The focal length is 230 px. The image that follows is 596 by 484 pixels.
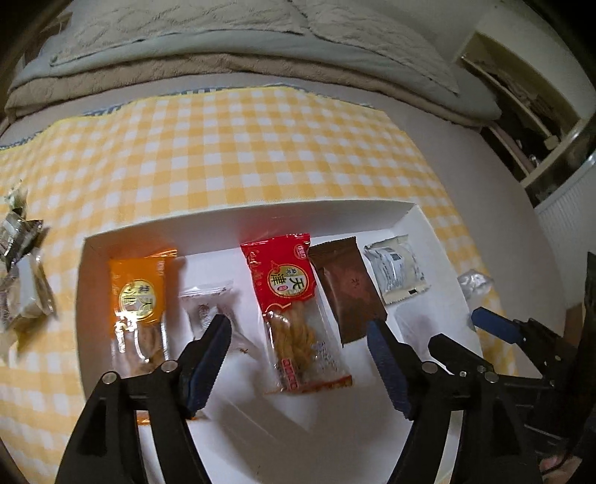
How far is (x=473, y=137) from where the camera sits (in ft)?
2.021

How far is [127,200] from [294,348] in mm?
179

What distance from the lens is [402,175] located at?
0.271m

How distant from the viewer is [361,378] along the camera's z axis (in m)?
0.145

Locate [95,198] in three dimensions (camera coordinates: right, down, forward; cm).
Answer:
(-18.4, -5.7, 15.4)

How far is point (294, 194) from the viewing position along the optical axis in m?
0.206

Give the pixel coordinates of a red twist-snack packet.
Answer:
(294,313)

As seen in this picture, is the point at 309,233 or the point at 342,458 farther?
the point at 309,233

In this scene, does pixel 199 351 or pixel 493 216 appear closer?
pixel 199 351

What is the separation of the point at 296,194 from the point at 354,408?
6.99 inches

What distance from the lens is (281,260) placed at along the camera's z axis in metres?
0.165

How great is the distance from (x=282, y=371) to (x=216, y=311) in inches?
2.18

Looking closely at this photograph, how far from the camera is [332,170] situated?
0.234 metres

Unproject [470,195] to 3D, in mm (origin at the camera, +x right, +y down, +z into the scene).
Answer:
(322, -118, 335)

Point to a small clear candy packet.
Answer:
[207,309]

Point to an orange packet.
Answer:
[140, 294]

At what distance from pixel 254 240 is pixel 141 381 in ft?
0.402

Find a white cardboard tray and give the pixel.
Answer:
(261, 214)

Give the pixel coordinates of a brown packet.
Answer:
(348, 290)

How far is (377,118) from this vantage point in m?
0.329

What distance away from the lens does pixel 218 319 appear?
0.321 ft

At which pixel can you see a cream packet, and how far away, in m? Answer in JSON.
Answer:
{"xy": [395, 274], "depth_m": 0.186}

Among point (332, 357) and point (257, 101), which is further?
point (257, 101)
